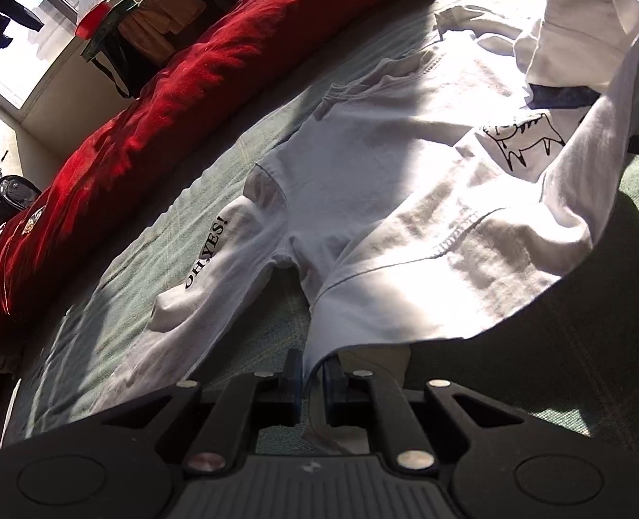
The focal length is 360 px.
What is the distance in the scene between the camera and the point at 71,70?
1.59m

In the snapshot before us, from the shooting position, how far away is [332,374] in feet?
0.35

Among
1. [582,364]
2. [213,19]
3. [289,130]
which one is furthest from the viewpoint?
[213,19]

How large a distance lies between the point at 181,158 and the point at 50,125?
212.6cm

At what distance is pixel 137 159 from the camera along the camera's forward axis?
556 millimetres

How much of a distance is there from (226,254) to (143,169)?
13.32 inches

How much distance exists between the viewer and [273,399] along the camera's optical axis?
0.09 metres

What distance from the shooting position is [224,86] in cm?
52.2

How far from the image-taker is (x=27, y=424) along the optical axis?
49.6cm

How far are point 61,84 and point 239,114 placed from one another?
205.8 centimetres

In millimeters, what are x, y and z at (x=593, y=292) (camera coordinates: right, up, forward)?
(154, -17, 155)

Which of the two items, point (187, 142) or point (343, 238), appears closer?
point (343, 238)

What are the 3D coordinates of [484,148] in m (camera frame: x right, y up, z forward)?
(0.103, 0.070, 0.197)

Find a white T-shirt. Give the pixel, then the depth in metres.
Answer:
(363,200), 0.284 metres

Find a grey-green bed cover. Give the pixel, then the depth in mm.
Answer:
(201,219), 437 mm

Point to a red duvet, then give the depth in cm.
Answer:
[134,143], 56.5 cm

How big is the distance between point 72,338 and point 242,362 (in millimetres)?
465

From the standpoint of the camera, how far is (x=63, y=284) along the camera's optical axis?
0.66m

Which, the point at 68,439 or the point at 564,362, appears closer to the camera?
the point at 68,439

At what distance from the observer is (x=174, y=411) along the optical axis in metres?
0.07
